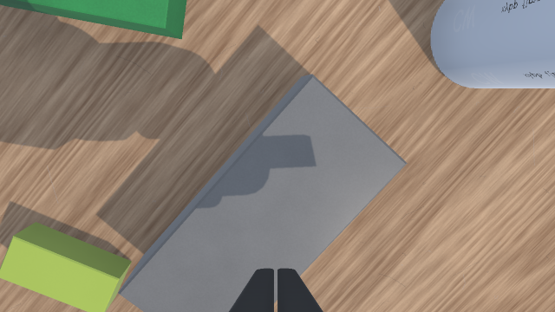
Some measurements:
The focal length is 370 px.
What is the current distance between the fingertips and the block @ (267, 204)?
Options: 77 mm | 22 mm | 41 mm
41 mm
